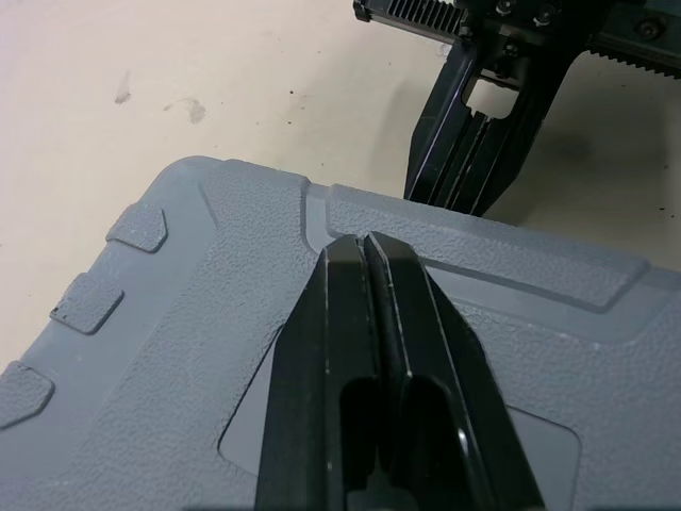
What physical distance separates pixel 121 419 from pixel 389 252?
0.066 metres

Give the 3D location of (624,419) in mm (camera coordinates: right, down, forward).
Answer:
(52, 30, 75)

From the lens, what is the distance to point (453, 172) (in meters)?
0.131

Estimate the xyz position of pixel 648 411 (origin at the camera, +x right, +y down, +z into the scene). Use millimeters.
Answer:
(57, 29, 75)

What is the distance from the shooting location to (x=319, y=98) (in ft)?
0.711

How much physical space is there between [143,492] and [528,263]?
9.3 centimetres

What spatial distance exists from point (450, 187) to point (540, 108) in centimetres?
3.8

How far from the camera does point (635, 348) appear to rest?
8.1 cm

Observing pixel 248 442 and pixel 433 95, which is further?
pixel 433 95

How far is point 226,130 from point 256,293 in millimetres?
150

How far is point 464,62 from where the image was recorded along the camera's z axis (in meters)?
0.133

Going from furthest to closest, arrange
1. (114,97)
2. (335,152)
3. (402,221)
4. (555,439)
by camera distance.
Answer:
(114,97), (335,152), (402,221), (555,439)

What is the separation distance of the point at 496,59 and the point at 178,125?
178 millimetres

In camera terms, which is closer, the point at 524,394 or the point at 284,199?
the point at 524,394

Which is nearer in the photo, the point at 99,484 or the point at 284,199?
the point at 99,484

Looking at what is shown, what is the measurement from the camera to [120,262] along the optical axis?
0.107m

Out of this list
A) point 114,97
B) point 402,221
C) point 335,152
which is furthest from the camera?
point 114,97

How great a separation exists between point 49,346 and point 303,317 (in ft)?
0.233

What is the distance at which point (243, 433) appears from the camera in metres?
0.080

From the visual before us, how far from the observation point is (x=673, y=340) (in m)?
0.080

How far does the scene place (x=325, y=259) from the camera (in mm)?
81

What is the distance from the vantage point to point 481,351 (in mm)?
62

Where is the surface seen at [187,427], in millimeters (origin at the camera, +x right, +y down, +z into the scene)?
(-31, 35, 83)
